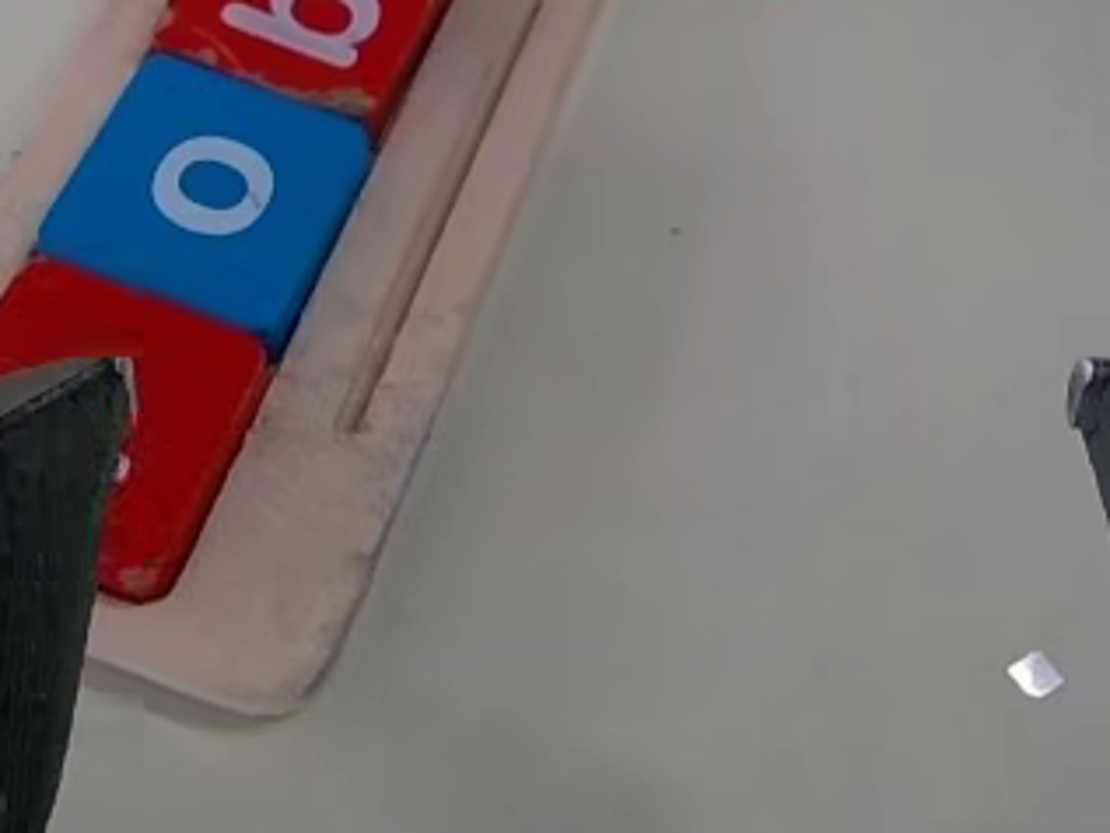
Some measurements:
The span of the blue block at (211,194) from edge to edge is 3cm.
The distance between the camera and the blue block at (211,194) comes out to 16cm.
